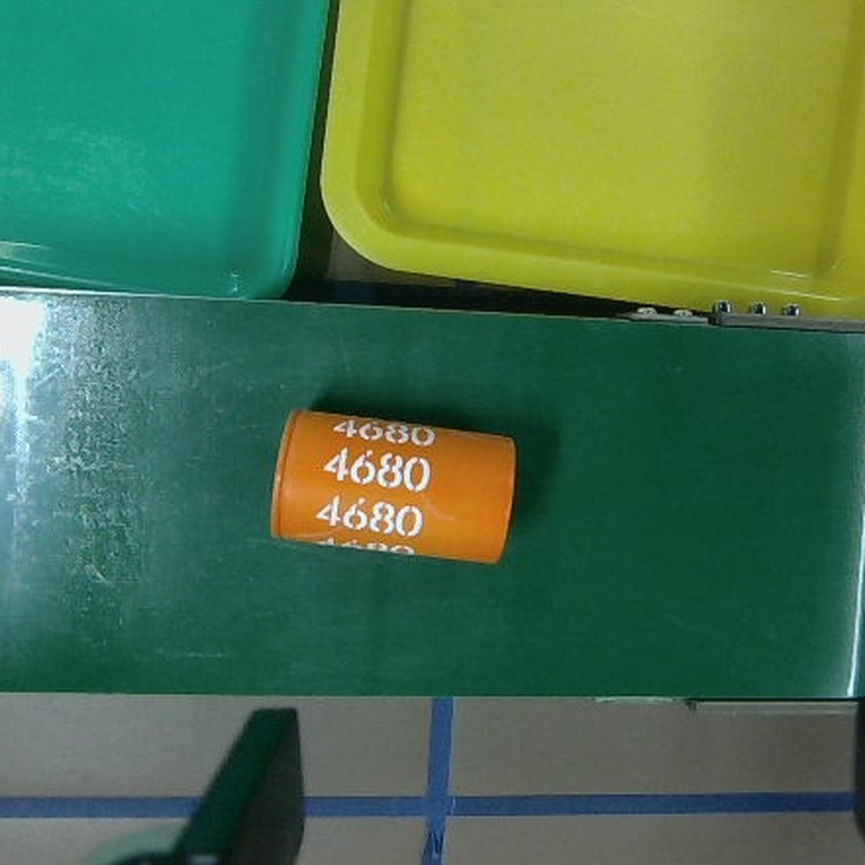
Q1. What planar move lines the claw up with the shallow green plastic tray @ (97, 91), no forward motion? Tell me briefly.
A1. 185 mm left and 160 mm up in the gripper's frame.

Q2. Teleop check — nudging the hand 500 mm forward, would it still be short of the shallow green plastic tray @ (97, 91)? True or false?
A2. false

